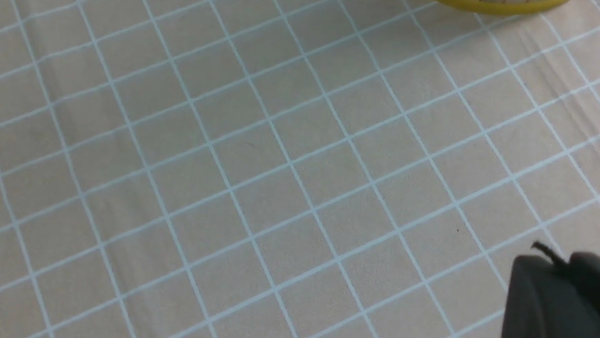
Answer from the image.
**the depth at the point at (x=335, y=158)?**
around 47.4 centimeters

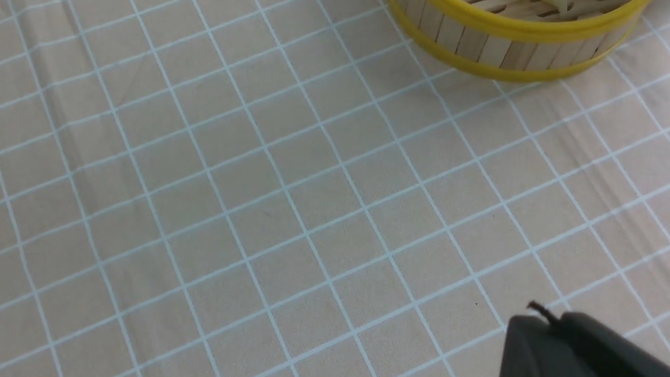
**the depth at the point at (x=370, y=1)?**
around 56.4 centimeters

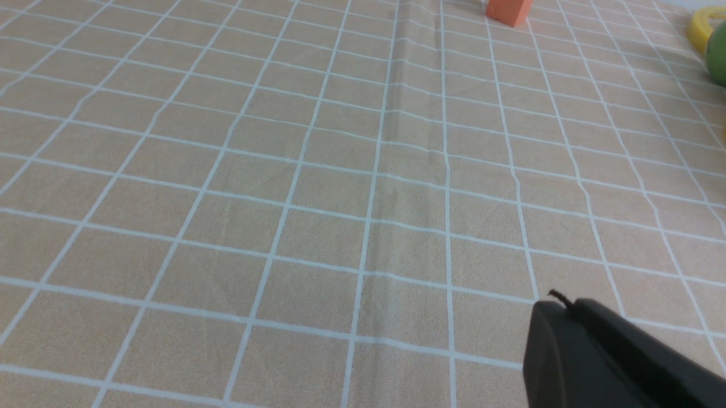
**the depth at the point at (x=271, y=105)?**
around 37.5 centimeters

